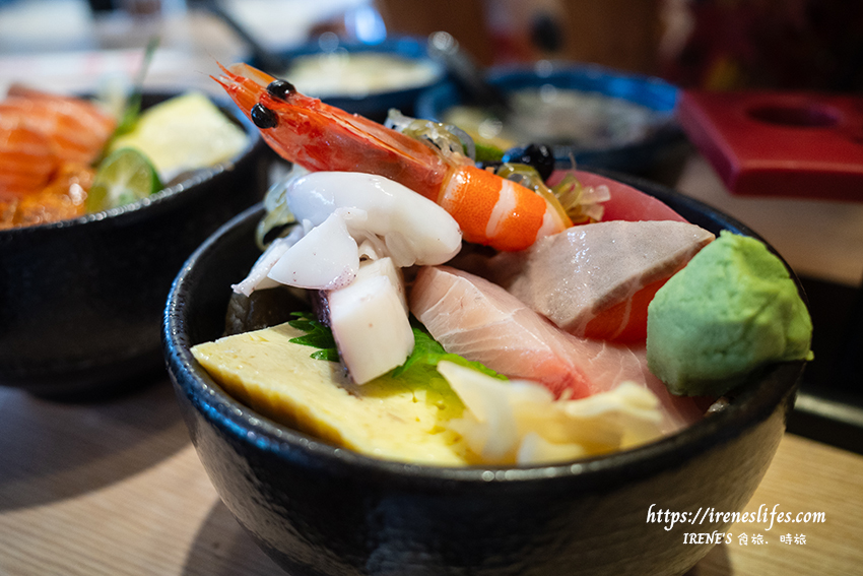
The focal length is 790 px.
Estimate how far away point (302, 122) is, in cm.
16.6
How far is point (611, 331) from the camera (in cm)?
15.6
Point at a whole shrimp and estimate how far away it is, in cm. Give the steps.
Position in the image: (393, 162)
Opposite edges: (216, 79), (557, 232)
Size in the image = √((557 − 216)² + (232 − 79)²) = 374 px
Actual size ≈ 7.8 cm
Distance = focal length × actual size ÷ size in the image = 790 × 7.8 ÷ 374 = 16.5 cm
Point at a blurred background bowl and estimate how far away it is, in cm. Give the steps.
Position in the image: (593, 128)
Opposite edges: (424, 91), (686, 140)
Size in the image = √((686 − 424)² + (140 − 91)²) = 267 px
Actual size ≈ 12.2 cm
Distance = focal length × actual size ÷ size in the image = 790 × 12.2 ÷ 267 = 36.1 cm
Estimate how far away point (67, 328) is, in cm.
19.2
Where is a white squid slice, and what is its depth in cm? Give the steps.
Position in the image: (383, 210)
Opposite edges: (291, 182), (460, 245)
Size in the image = √((460 − 291)² + (245 − 182)²) = 180 px
Actual size ≈ 3.5 cm
Distance = focal length × actual size ÷ size in the image = 790 × 3.5 ÷ 180 = 15.4 cm
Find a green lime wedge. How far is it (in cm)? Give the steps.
Position in the image: (122, 181)
Opposite edges: (86, 202), (151, 164)
Size in the image = √((151 − 86)² + (202 − 164)²) = 75 px
Actual size ≈ 2.2 cm
Distance = focal length × actual size ÷ size in the image = 790 × 2.2 ÷ 75 = 23.2 cm
